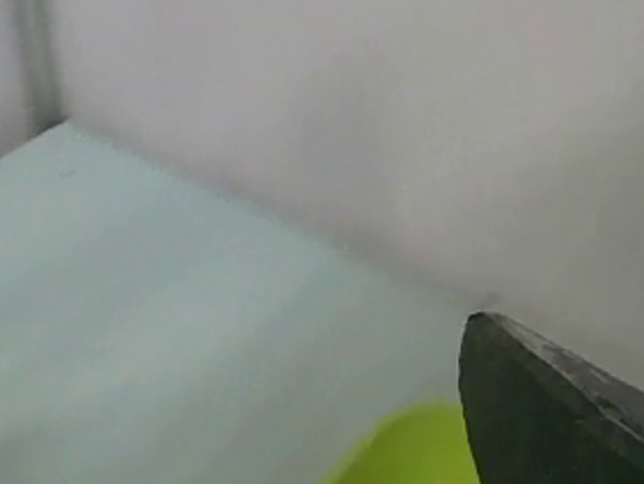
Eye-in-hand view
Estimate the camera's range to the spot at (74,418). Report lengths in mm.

699mm from the camera.

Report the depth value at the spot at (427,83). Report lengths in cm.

Estimated at 76.0cm.

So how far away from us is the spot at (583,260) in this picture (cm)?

Close to 76.2cm.

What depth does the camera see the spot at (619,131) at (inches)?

About 27.3in from the camera.

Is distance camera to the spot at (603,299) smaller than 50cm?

No

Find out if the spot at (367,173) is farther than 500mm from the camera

Yes

